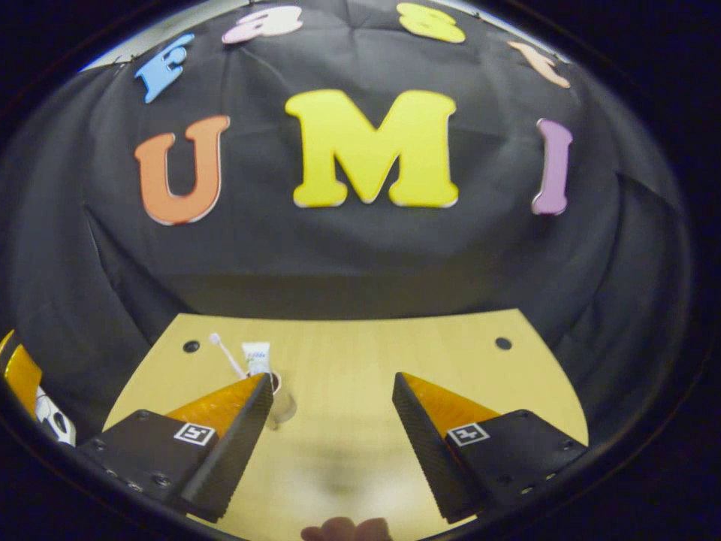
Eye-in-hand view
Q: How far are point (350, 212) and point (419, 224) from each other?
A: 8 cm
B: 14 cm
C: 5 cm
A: B: 14 cm
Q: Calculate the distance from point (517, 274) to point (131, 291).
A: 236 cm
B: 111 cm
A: B: 111 cm
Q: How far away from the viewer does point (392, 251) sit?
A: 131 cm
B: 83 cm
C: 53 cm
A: C: 53 cm
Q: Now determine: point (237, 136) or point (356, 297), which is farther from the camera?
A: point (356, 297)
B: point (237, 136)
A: A: point (356, 297)
